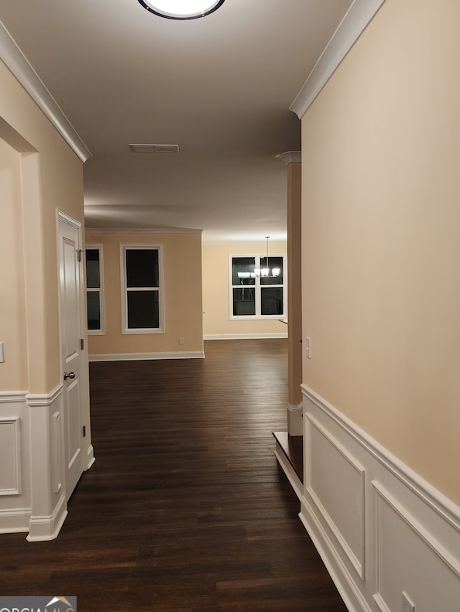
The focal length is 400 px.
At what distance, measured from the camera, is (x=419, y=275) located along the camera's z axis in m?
1.28

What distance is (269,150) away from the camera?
3.29 meters

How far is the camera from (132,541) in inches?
94.6

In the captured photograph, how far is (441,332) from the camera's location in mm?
1186

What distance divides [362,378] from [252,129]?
1961 mm

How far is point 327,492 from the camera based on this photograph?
2.18 meters

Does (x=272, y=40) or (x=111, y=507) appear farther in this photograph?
(x=111, y=507)

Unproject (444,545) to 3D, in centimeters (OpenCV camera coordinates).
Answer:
(64, 71, 121)

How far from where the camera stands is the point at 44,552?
7.58 ft

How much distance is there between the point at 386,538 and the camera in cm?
157

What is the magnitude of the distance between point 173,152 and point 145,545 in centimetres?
284

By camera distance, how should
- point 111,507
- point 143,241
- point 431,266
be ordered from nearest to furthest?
point 431,266
point 111,507
point 143,241

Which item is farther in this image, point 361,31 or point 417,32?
point 361,31

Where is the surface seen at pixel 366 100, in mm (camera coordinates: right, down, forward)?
(554, -836, 1617)

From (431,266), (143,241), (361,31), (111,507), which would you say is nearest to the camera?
(431,266)

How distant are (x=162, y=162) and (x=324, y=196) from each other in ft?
6.32

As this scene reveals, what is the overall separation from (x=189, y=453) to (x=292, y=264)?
1947 millimetres

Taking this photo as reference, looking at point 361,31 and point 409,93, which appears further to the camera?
point 361,31

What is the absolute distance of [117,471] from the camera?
3.33 metres

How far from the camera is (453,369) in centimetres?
113

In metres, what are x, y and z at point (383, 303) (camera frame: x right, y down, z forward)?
(0.58, -0.01, 1.52)

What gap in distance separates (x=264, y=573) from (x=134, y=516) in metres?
0.98

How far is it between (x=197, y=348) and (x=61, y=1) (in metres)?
7.13
